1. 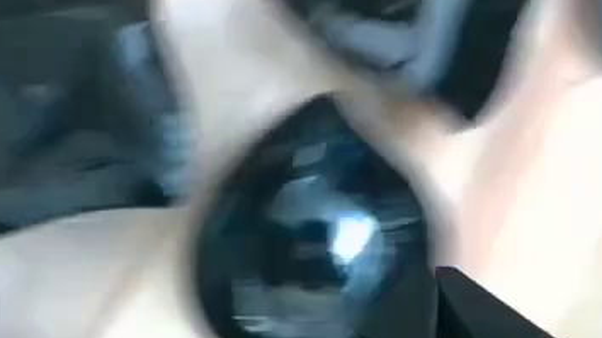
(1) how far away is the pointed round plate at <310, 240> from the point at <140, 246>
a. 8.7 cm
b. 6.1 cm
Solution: b. 6.1 cm
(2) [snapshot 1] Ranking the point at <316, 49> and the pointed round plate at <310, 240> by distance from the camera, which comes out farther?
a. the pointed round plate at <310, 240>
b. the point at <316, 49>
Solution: b. the point at <316, 49>
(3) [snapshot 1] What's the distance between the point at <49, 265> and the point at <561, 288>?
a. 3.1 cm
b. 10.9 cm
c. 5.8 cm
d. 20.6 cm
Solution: d. 20.6 cm
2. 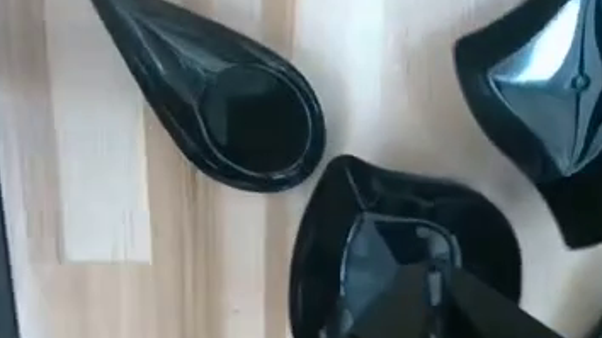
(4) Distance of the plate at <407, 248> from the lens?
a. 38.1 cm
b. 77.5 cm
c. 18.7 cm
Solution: c. 18.7 cm
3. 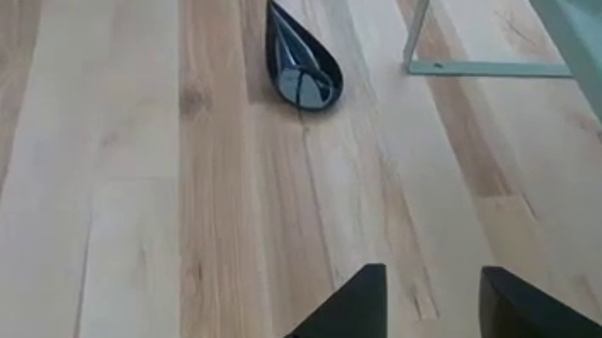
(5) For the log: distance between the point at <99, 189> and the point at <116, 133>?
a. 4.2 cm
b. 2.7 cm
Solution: a. 4.2 cm
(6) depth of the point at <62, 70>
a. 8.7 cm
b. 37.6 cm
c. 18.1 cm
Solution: b. 37.6 cm
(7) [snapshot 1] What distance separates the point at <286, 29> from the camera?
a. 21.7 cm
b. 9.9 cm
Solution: a. 21.7 cm
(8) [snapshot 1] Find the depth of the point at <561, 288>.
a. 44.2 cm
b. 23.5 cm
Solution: b. 23.5 cm
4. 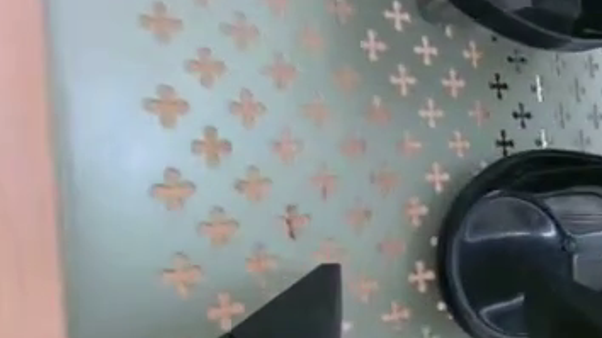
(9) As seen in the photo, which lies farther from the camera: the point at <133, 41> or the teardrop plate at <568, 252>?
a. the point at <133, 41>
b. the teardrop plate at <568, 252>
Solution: b. the teardrop plate at <568, 252>
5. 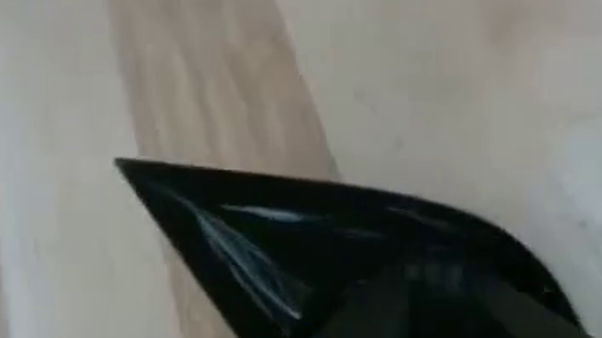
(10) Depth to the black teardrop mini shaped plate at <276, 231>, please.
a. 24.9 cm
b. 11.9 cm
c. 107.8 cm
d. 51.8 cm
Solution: b. 11.9 cm
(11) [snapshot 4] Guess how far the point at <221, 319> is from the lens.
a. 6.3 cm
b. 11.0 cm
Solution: b. 11.0 cm
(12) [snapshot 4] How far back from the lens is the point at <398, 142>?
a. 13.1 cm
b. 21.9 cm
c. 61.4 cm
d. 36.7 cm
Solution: a. 13.1 cm
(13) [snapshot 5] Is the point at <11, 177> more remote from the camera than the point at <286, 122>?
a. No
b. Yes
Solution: b. Yes
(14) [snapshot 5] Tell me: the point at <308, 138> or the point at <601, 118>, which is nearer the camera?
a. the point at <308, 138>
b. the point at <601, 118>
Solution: b. the point at <601, 118>
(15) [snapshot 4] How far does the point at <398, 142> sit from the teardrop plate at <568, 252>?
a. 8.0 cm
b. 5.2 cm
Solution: b. 5.2 cm
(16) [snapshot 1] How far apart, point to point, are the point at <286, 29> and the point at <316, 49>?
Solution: 1.4 cm
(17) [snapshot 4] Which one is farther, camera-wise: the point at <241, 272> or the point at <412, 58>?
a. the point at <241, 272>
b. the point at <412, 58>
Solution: b. the point at <412, 58>
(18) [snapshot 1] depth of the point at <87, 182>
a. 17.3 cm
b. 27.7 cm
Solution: a. 17.3 cm
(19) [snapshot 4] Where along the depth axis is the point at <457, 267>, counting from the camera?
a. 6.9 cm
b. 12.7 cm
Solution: b. 12.7 cm
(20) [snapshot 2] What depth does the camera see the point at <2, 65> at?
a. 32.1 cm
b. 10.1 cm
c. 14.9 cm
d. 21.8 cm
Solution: d. 21.8 cm
